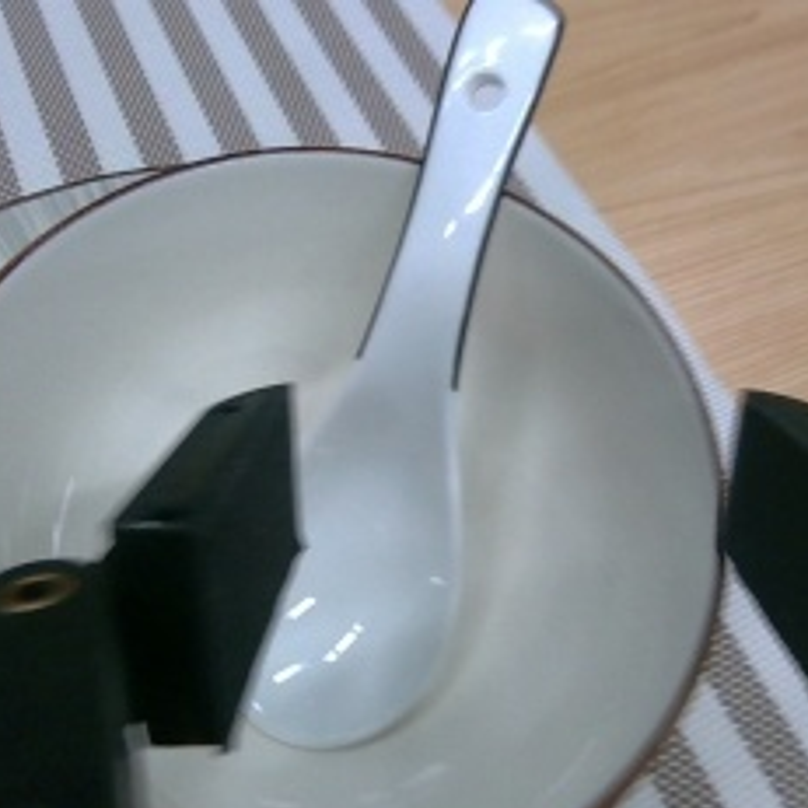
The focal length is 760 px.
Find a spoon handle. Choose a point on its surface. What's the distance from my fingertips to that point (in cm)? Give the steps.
Where the fingertips would meet: at (509, 470), depth ≈ 11.4 cm
Spoon handle: at (508, 36), depth ≈ 12.5 cm
Ahead = object depth - fingertip depth = 12.5 - 11.4 = 1.1 cm
Right of the fingertips ≈ 0.1 cm
Down from the fingertips ≈ -7.1 cm
Total distance = sqrt(ahead^2 + right^2 + down^2) = sqrt(1.1^2 + 0.1^2 + (-7.1)^2) = 7.2 cm
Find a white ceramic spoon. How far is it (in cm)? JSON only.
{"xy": [358, 634], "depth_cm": 14.1}
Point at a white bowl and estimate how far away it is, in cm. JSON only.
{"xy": [194, 295], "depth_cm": 13.8}
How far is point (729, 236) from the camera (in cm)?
23.0
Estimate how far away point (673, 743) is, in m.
0.164
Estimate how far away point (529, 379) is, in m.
0.143
